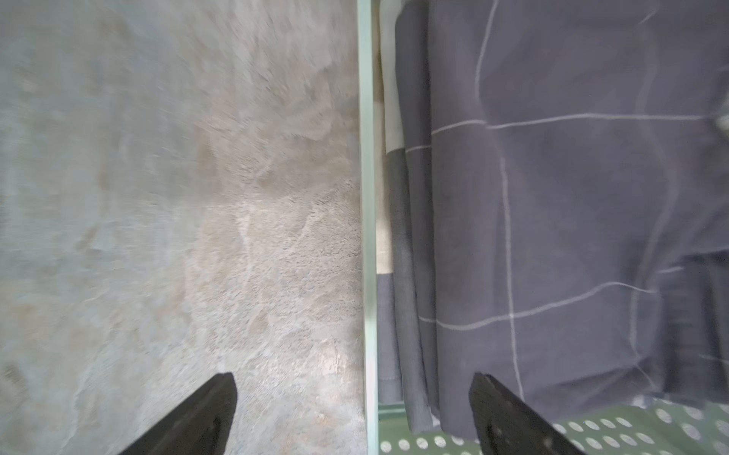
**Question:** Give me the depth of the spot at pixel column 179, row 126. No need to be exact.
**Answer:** Approx. 19 centimeters.

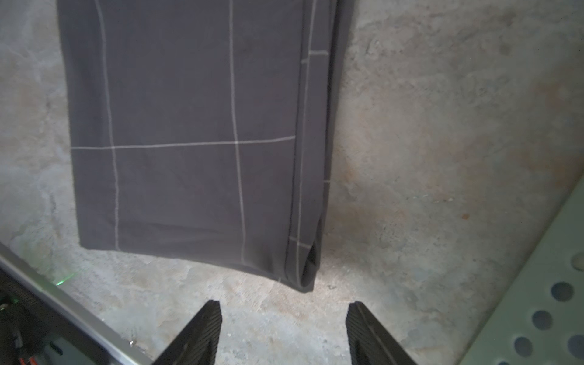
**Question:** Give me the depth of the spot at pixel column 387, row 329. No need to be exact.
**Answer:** Approx. 13 centimeters.

